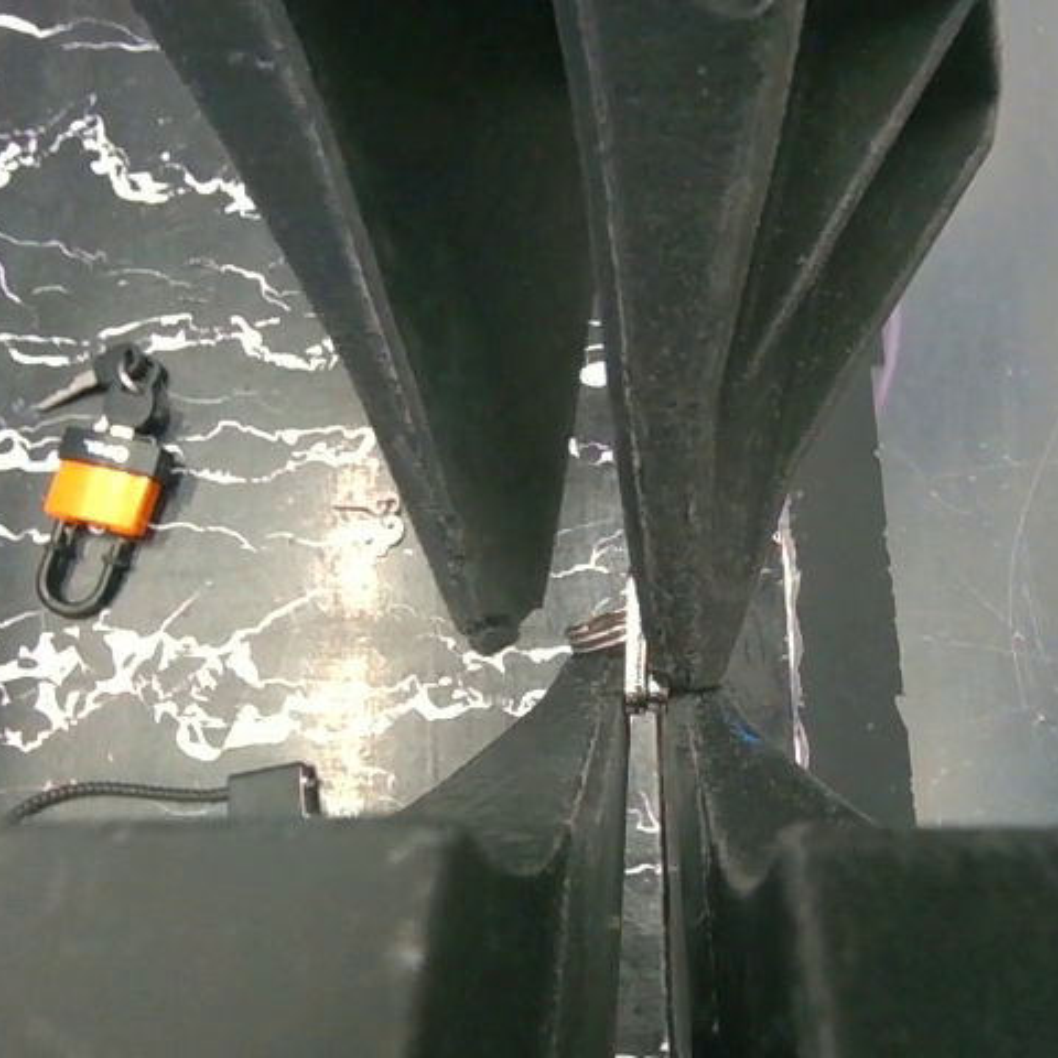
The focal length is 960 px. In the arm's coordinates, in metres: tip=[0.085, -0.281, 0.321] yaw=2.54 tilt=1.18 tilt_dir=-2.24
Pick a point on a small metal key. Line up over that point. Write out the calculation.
Small metal key: at (640, 691)
Spot straight below the gripper: (644, 651)
Offset right in the picture ~ -0.005 m
Offset up in the picture ~ -0.012 m
Picture right, in the arm's axes = (cos(yaw), sin(yaw)) = (cos(2.54), sin(2.54)) = (-0.824, 0.566)
Picture up, in the arm's axes = (-sin(yaw), cos(yaw)) = (-0.566, -0.824)
Move = offset right * picture right + offset up * picture up = -0.005 * (-0.824, 0.566) + (-0.012) * (-0.566, -0.824) = (0.011, 0.007) m
Target = tip + move = (0.085, -0.281) + (0.011, 0.007) = (0.096, -0.274) m
Length of the move = sqrt(0.011**2 + 0.007**2) = 0.013 m
Lined up to begin with (within 0.02 m)? 0.013 < 0.02, so yes
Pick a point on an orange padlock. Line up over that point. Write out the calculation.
Orange padlock: at (106, 492)
Spot straight below the gripper: (644, 651)
Offset right in the picture ~ -0.205 m
Offset up in the picture ~ 0.118 m
Picture right, in the arm's axes = (cos(yaw), sin(yaw)) = (cos(2.54), sin(2.54)) = (-0.824, 0.566)
Picture up, in the arm's axes = (-sin(yaw), cos(yaw)) = (-0.566, -0.824)
Move = offset right * picture right + offset up * picture up = -0.205 * (-0.824, 0.566) + 0.118 * (-0.566, -0.824) = (0.102, -0.213) m
Target = tip + move = (0.085, -0.281) + (0.102, -0.213) = (0.187, -0.494) m
Length of the move = sqrt(0.102**2 + (-0.213)**2) = 0.236 m
Lined up to begin with (within 0.02 m)? 0.236 >= 0.02, so no
